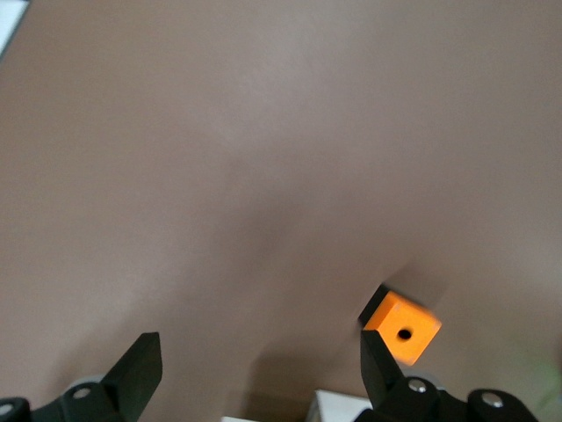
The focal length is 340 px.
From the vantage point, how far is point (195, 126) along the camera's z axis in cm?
45.1

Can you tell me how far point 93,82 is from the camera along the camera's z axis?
43.4 centimetres

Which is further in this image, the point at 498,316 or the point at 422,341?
the point at 498,316

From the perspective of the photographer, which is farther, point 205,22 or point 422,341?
point 422,341

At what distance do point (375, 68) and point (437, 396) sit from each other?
42.6 cm

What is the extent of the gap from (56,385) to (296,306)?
403mm

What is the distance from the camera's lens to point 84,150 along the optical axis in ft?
1.491

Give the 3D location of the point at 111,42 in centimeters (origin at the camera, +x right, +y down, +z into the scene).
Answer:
(-21.6, -21.4, 42.4)

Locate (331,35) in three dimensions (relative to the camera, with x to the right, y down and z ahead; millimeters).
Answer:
(61, -225, 430)

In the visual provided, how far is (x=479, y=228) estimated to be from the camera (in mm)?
500

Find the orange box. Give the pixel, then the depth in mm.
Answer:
(402, 327), 464 mm

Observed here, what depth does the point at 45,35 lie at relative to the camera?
0.420 m

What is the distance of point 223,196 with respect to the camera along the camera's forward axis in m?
0.475

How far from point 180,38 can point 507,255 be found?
1.828ft

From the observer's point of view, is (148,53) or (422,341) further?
(422,341)

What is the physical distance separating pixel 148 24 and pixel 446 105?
0.400m

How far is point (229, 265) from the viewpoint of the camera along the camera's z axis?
1.639 feet

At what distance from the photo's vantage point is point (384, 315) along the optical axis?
0.468 metres
